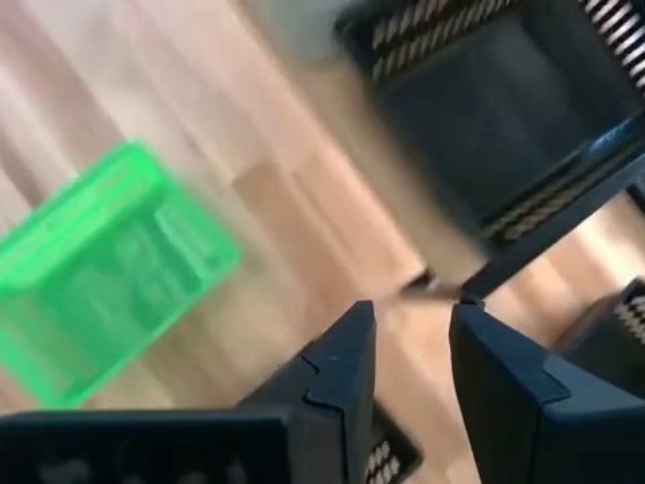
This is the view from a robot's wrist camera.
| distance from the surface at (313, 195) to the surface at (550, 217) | 234 millimeters |
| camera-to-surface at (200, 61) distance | 379 millimeters |
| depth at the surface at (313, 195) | 366 millimeters |
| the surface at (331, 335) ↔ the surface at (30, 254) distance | 316 millimeters |
